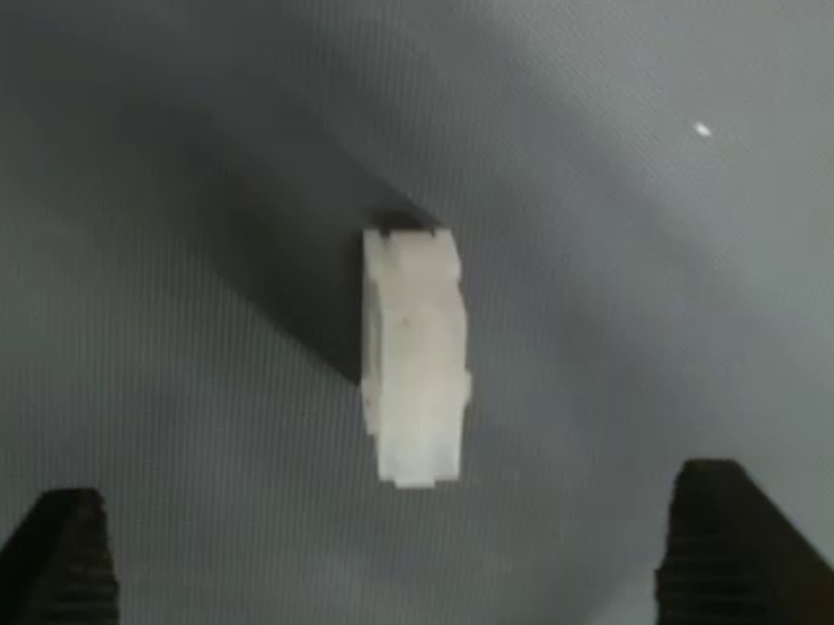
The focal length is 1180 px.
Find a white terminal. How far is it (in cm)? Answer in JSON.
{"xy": [413, 352], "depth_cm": 13.7}
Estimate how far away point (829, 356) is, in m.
0.157
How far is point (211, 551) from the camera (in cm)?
16.9
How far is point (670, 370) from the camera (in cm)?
15.8
